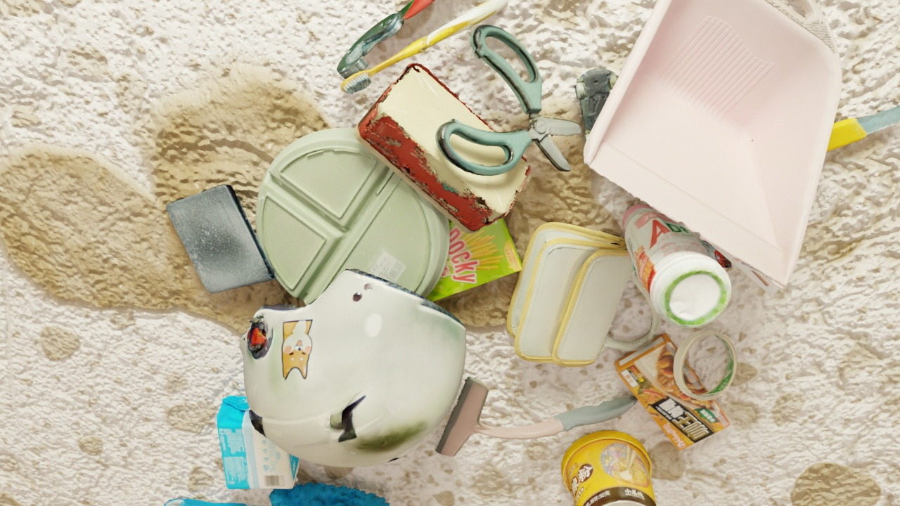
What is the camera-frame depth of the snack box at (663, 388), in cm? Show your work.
Edge pixels: (639, 349), (705, 438)
Actual span across the view ≈ 14.0 cm
Span in pixels = √((705 - 639)² + (438 - 349)²) = 111 px
Focal length ≈ 650 px
Depth = focal length × actual span / span in pixels = 650 × 14.0 / 111 = 82.0 cm
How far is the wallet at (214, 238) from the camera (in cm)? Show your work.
Edge pixels: (197, 193), (242, 286)
Actual span across the view ≈ 11.8 cm
Span in pixels = √((242 - 197)² + (286 - 193)²) = 103 px
Depth = focal length × actual span / span in pixels = 650 × 11.8 / 103 = 74.5 cm
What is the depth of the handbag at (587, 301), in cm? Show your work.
Edge pixels: (507, 319), (659, 319)
Actual span across the view ≈ 17.7 cm
Span in pixels = 659 - 507 = 152 px
Depth = focal length × actual span / span in pixels = 650 × 17.7 / 152 = 75.7 cm
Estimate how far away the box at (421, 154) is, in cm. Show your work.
Edge pixels: (381, 94), (511, 209)
Actual span across the view ≈ 17.5 cm
Span in pixels = √((511 - 381)² + (209 - 94)²) = 174 px
Depth = focal length × actual span / span in pixels = 650 × 17.5 / 174 = 65.4 cm
